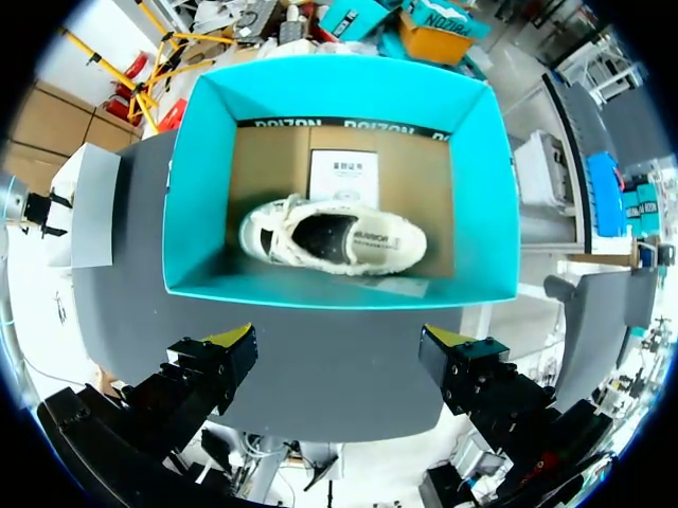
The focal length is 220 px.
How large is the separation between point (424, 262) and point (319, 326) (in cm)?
19.8

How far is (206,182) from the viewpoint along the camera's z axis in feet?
0.871

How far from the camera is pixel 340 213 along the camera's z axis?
27.4cm

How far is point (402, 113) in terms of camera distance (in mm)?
292

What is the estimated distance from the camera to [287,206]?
26.2 cm

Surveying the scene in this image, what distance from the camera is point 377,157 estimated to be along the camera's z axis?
34.5 centimetres

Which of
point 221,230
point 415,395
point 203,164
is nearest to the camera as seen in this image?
point 203,164

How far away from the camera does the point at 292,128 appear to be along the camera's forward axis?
0.339 meters

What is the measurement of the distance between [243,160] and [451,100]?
0.350 m

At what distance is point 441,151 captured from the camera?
342 millimetres

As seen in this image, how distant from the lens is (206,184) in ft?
0.876

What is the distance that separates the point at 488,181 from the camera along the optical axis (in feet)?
0.804

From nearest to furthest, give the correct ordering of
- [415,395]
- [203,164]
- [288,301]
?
[288,301] → [203,164] → [415,395]

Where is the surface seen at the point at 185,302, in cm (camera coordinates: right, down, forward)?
(-29.5, 9.6, 34.6)

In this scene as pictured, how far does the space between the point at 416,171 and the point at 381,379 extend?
0.368 m

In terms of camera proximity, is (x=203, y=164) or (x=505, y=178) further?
(x=203, y=164)

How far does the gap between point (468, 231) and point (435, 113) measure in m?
0.191

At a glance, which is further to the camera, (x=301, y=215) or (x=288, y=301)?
(x=301, y=215)

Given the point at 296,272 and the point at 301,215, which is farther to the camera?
the point at 296,272

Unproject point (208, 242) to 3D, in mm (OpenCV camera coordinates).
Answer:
(-190, -13, 283)

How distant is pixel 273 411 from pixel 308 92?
1.839 ft

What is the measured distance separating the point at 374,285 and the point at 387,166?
0.199 meters

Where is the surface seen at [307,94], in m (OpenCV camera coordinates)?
(-0.047, -0.225, 0.262)
